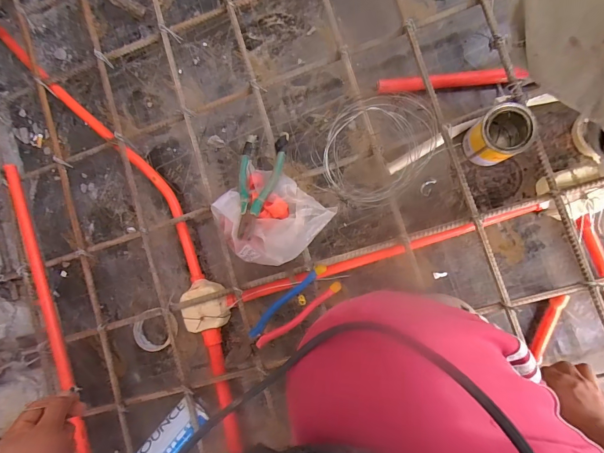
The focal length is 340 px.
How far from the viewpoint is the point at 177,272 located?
0.75 metres

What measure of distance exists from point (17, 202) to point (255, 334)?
55.4 centimetres

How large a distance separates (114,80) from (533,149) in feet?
2.86

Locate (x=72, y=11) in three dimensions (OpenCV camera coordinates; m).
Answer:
(-0.544, -0.510, 0.818)

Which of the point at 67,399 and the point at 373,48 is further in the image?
the point at 373,48

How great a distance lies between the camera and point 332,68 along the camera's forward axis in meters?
0.72

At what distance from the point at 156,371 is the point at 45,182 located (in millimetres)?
505

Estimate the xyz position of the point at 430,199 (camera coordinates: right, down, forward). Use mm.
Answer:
(250, -54, 672)

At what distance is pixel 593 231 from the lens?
59.8cm

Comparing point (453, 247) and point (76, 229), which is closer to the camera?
point (453, 247)

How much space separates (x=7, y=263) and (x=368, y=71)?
0.89 meters

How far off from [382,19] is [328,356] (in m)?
0.72

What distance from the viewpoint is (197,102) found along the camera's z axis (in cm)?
76.1

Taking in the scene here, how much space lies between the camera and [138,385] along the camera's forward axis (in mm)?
737

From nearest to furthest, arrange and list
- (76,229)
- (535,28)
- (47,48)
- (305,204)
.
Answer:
(535,28) < (305,204) < (76,229) < (47,48)

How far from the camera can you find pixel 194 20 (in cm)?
72.7

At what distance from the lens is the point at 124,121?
78.3 centimetres

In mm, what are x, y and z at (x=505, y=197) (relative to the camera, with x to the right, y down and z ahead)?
(372, -53, 631)

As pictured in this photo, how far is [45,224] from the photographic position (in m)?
0.80

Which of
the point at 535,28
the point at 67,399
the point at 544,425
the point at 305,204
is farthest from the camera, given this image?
the point at 305,204

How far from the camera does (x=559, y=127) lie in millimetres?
637

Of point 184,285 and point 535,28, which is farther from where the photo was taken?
point 184,285

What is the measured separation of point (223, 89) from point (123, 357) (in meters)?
0.63
